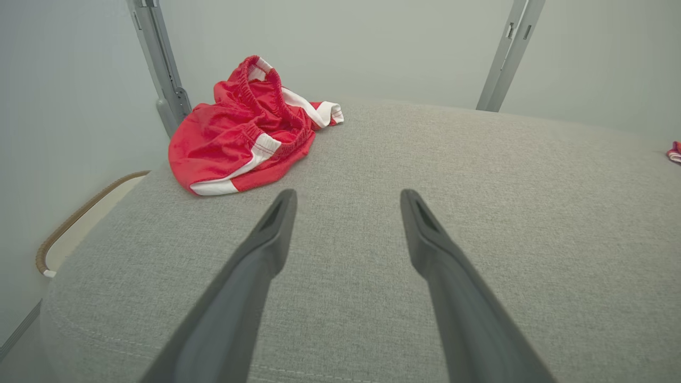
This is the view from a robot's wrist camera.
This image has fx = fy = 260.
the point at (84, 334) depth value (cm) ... 19.0
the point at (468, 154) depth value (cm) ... 34.9
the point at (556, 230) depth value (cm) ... 25.6
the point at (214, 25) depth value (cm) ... 74.2
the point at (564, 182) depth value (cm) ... 31.3
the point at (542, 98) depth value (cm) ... 75.7
